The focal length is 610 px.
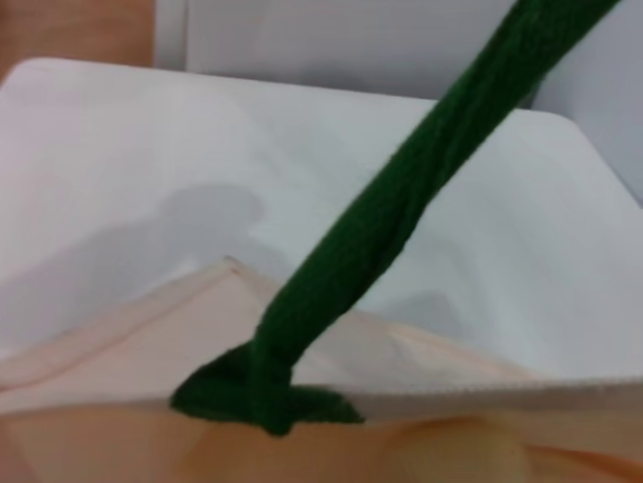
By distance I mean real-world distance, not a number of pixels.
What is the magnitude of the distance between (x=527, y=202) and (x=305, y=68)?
0.249m

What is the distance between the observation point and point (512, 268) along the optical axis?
0.424 metres

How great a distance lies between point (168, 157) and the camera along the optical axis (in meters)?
0.443

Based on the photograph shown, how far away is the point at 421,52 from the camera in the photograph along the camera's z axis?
60.8cm

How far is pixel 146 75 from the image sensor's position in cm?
52.9

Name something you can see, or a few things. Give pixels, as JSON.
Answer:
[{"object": "egg yolk pastry", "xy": [452, 454]}]

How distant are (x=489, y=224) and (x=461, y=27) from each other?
0.243 m

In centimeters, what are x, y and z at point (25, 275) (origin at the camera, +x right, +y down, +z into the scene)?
(-16.6, 1.8, 33.7)

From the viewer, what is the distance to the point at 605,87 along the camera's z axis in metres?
0.572

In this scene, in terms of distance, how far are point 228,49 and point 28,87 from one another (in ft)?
0.565

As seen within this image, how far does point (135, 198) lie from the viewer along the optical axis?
40.1 cm

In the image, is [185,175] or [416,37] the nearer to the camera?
[185,175]

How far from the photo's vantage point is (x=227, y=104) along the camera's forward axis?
51.8cm

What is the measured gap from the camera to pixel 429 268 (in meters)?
0.408

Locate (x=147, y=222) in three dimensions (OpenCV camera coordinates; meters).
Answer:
(-0.115, -0.013, 0.386)

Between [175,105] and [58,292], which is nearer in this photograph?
[58,292]

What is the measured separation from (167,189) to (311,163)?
0.113m
